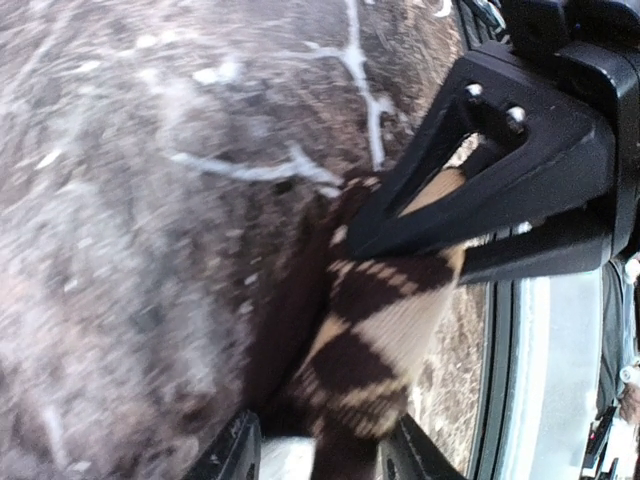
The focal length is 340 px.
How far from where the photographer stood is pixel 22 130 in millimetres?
68

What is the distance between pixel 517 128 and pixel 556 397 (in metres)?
0.330

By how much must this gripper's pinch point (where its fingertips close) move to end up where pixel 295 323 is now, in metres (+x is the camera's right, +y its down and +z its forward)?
(-0.007, -0.025, 0.021)

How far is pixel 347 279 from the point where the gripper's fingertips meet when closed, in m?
0.042

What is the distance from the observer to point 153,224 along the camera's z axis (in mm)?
89

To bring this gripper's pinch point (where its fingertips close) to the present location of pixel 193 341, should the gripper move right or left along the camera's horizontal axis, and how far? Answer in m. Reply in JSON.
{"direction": "left", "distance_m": 0.036}

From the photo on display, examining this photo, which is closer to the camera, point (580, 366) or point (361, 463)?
point (361, 463)

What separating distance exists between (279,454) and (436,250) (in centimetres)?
8.3

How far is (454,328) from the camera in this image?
164 mm

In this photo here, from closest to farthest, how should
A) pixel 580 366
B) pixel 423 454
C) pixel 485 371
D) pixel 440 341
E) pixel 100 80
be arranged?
pixel 423 454 < pixel 100 80 < pixel 440 341 < pixel 485 371 < pixel 580 366

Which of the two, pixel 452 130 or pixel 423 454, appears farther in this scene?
pixel 452 130

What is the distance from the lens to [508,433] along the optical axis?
0.197 metres

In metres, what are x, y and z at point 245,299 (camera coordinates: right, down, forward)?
(-0.020, 0.018, 0.102)

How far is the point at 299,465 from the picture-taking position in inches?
4.10

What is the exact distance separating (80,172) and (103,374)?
0.055m

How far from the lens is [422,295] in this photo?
0.084 m

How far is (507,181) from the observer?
7.1 centimetres

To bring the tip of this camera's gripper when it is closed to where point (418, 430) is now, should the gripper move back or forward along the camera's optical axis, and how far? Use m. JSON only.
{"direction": "back", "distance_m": 0.020}

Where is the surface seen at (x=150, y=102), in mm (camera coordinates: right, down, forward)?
(-49, -42, 91)

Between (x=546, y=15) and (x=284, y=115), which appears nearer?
(x=546, y=15)

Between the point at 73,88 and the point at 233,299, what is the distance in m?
0.081

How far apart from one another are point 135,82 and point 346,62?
9.4 cm

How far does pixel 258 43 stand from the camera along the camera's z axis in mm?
116

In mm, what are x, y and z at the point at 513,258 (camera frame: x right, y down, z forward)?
(60, 5, 90)

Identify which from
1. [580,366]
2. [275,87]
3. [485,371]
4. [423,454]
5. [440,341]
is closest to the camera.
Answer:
[423,454]

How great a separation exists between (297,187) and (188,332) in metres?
0.060

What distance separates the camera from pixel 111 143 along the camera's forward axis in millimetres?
84
